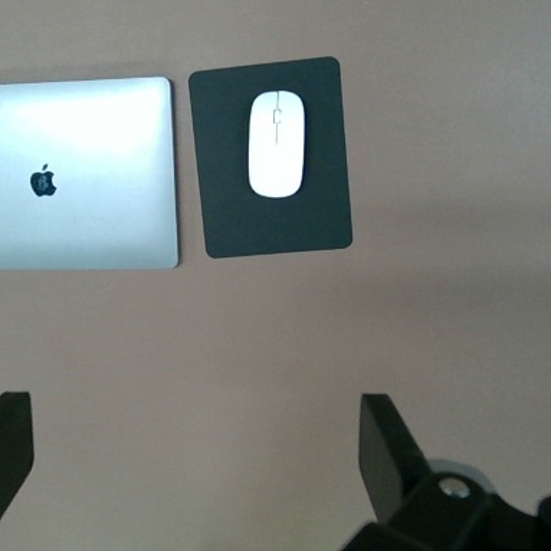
the white mouse - width: 58 mm.
the white mouse end-to-end length: 113 mm.
straight-line distance the white mouse seen at 278,115 to the silver laptop seen at 42,176: 272 mm.
the silver laptop z distance from camera: 628 mm.
